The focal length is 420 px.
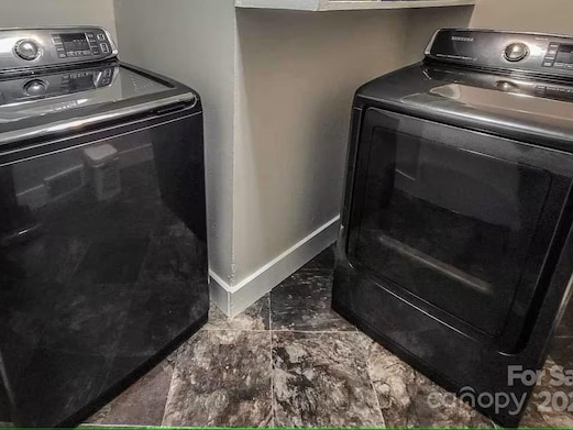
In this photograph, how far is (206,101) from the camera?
3.99ft

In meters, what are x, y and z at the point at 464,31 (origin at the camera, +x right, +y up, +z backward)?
(0.53, 0.54, -1.27)

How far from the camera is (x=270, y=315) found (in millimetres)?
1488

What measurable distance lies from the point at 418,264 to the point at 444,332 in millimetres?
197

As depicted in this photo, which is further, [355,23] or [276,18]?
[355,23]

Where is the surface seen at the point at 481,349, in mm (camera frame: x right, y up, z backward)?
(501, -346, -1109)

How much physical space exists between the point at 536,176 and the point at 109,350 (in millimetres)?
1090

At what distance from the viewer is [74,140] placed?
82 cm

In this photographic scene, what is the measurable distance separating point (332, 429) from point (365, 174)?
0.69 metres

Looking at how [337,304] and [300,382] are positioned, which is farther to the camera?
[337,304]

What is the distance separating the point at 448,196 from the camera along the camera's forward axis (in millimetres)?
1066

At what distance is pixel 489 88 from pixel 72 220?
1.05 meters

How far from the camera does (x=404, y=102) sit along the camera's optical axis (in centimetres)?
105

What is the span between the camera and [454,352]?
1.17 meters

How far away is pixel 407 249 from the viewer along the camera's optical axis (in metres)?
1.20

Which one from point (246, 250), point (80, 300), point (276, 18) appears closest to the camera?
point (80, 300)

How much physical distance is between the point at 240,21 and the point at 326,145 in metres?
0.65

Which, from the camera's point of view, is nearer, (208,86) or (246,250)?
(208,86)

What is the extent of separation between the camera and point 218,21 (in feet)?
3.55

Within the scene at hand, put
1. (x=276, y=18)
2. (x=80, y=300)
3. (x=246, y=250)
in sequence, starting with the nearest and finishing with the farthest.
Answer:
1. (x=80, y=300)
2. (x=276, y=18)
3. (x=246, y=250)

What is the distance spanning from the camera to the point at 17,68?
1.03m

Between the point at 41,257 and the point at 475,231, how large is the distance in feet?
3.24

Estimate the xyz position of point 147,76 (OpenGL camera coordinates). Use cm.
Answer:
(-38, 38, -113)
